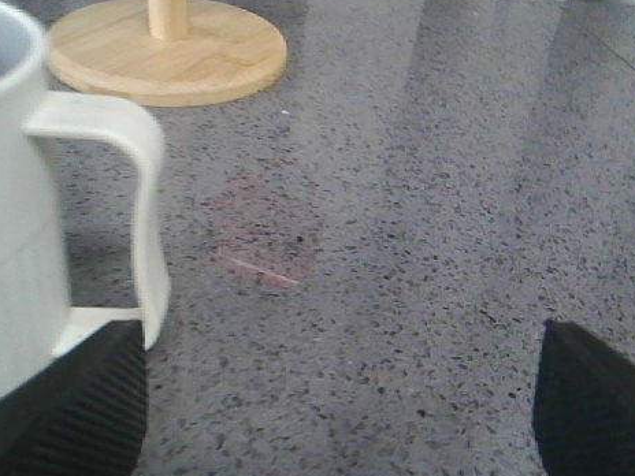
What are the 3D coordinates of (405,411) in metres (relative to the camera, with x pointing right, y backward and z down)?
(0.026, -0.202, 0.051)

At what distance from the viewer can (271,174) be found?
0.297 meters

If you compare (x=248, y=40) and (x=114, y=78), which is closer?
(x=114, y=78)

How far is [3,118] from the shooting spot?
14.2 centimetres

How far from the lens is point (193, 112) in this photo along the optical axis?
336 millimetres

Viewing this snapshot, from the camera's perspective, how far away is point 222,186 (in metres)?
0.287

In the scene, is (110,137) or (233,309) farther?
(233,309)

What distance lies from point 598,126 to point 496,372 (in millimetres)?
204

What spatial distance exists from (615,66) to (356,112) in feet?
0.658

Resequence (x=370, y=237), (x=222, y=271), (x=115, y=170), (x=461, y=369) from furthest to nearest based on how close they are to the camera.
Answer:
(x=115, y=170)
(x=370, y=237)
(x=222, y=271)
(x=461, y=369)

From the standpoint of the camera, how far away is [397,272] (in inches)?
9.88

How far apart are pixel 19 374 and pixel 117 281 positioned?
6.0 centimetres

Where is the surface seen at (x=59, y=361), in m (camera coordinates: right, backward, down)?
(-0.037, -0.101, 0.018)

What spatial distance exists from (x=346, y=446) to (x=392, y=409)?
19 mm

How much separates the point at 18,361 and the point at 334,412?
0.283 ft

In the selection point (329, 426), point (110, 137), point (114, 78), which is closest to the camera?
point (110, 137)

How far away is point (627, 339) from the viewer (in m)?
0.232

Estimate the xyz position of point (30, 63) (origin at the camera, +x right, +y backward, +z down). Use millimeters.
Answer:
(-63, -149, -38)

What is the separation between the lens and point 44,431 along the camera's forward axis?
0.085 m

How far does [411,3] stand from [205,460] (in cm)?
40.3

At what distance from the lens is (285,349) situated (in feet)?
0.713

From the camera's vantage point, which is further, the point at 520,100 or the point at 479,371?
the point at 520,100

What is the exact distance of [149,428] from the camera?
0.107 metres
